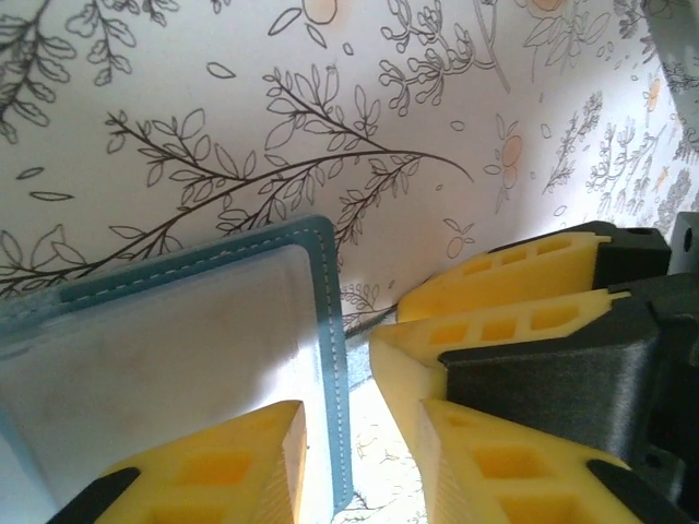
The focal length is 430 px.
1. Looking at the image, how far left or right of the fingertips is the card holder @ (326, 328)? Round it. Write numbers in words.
Left one centimetre.
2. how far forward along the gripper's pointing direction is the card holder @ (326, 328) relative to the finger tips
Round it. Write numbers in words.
Three centimetres.
